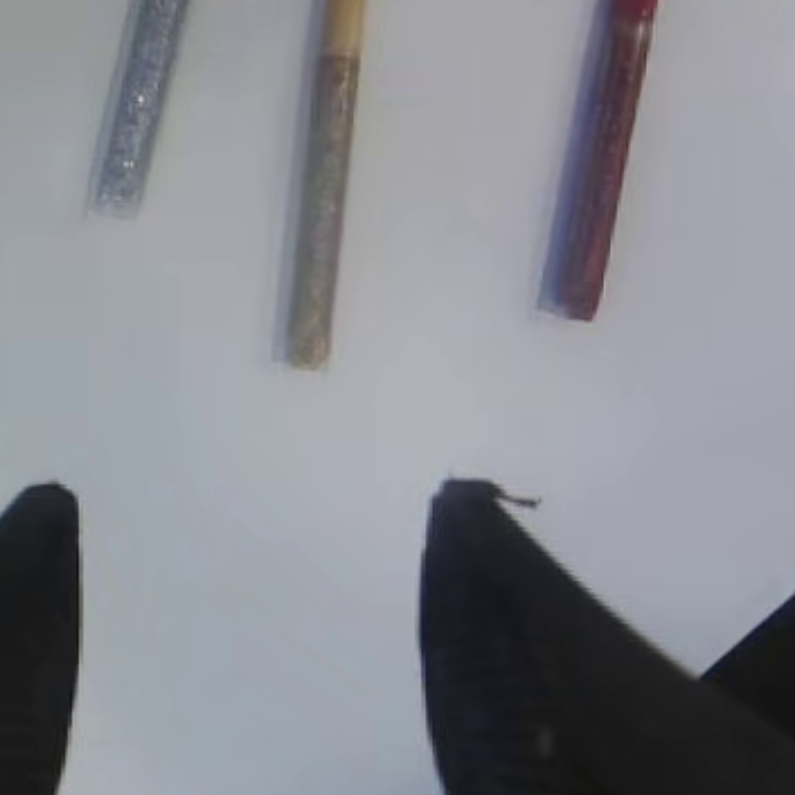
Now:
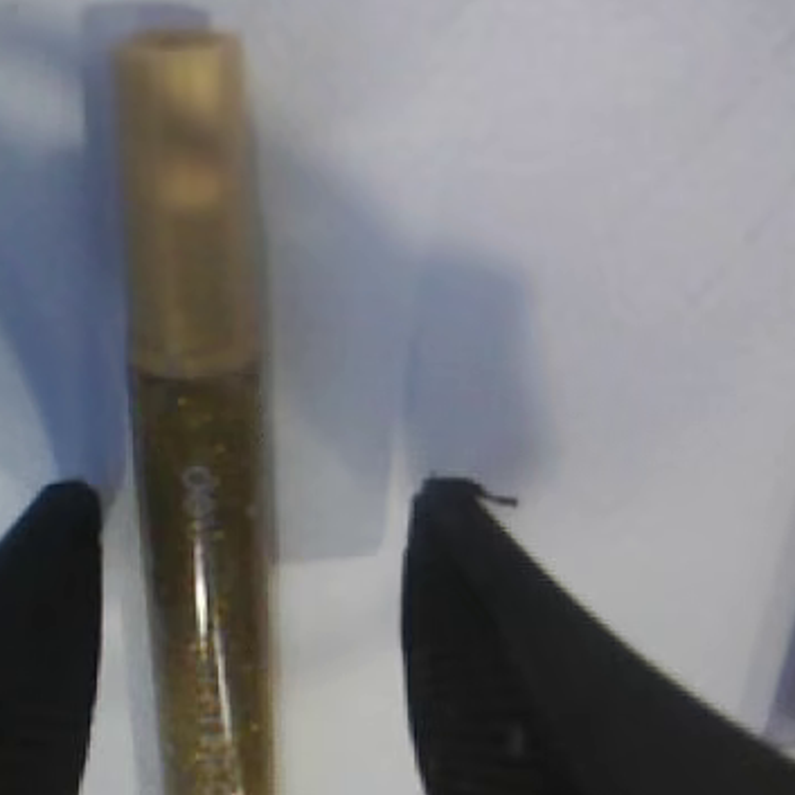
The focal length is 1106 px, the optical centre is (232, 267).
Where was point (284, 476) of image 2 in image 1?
[356, 129]
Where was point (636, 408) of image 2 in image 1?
[483, 129]
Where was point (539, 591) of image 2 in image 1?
on the gripper
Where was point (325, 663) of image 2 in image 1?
[361, 217]
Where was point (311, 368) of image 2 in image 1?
[371, 87]
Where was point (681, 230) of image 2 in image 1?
[500, 61]
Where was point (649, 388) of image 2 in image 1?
[488, 121]
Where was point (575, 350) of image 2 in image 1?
[463, 100]
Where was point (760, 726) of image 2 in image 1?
[533, 294]
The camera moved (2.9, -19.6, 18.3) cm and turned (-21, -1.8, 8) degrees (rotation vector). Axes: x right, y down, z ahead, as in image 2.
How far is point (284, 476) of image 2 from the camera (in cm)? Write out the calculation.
Match in image 1: (356, 129)
Lens distortion: small
Corrected for the turn = (356, 129) rotated by (21, 1.8, -8) degrees = (356, -346)
Disparity in y = -346 − 476 = -822 px
Pixels from centre = -346 − 267 = -613 px
Depth = (focal length × move down − pixels from centre × move ahead) ÷ disparity = (1106 × (-19.6) − (-613) × 18.3) ÷ (-822) = (-21677.6 − (-11217.9)) ÷ (-822) = -10459.7 ÷ (-822) = 12.7 cm
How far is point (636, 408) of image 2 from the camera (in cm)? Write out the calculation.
Match in image 1: (483, 129)
Lens distortion: small
Corrected for the turn = (483, 129) rotated by (21, 1.8, -8) degrees = (500, -369)
Disparity in y = -369 − 408 = -777 px
Pixels from centre = -369 − 267 = -636 px
Depth = (focal length × move down − pixels from centre × move ahead) ÷ disparity = (1106 × (-19.6) − (-636) × 18.3) ÷ (-777) = (-21677.6 − (-11638.8)) ÷ (-777) = -10038.8 ÷ (-777) = 12.9 cm
